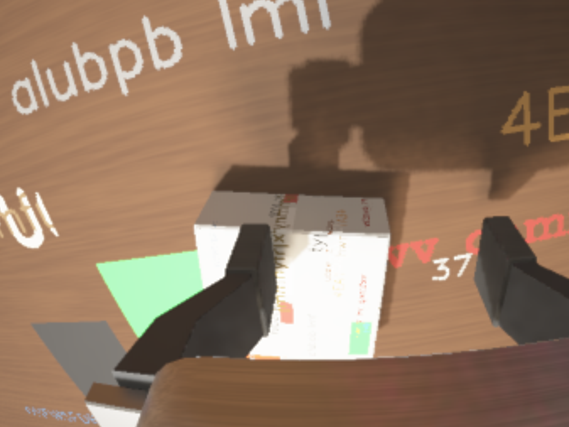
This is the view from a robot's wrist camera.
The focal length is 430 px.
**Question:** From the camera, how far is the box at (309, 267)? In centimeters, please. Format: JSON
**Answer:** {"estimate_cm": 14.1}

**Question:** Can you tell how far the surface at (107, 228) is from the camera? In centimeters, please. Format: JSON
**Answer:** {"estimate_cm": 17.6}

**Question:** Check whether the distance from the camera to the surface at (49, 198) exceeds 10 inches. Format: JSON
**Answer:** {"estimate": false}

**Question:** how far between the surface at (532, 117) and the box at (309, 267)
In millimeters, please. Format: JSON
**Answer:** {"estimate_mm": 95}

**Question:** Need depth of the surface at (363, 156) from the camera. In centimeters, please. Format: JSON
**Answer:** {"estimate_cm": 14.7}

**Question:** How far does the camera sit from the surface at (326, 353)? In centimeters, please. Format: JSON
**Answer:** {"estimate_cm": 16.2}

